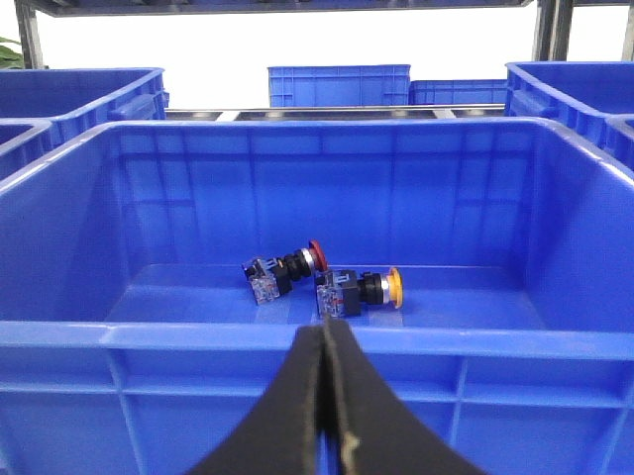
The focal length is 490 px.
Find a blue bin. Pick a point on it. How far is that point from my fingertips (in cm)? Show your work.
Where the fingertips would meet: pixel (326, 359), depth ≈ 11.7 cm
Blue bin: pixel (309, 86), depth ≈ 148.6 cm
Ahead = object depth - fingertip depth = 148.6 - 11.7 = 136.9 cm
Right of the fingertips ≈ -1.7 cm
Down from the fingertips ≈ -45.7 cm
Distance = sqrt(ahead^2 + right^2 + down^2) = sqrt(136.9^2 + (-1.7)^2 + (-45.7)^2) = 144.3 cm
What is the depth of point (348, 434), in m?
0.070
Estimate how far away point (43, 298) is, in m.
0.365
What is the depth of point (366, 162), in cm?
47.6
